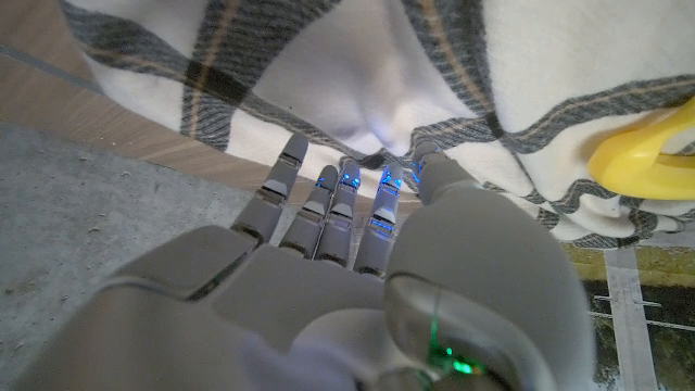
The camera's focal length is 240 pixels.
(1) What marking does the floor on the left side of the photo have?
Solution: Mottled grey speckles
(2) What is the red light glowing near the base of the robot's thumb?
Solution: The light glowing near the base of the thumb is green, not red.
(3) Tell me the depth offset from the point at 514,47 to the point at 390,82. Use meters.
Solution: ~0.042 metres.
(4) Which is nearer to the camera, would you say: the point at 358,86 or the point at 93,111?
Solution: The point at 358,86.
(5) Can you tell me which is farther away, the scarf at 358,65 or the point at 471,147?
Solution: The point at 471,147.
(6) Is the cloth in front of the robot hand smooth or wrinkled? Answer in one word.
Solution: Wrinkled
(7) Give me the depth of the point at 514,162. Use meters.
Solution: ~0.238 metres.
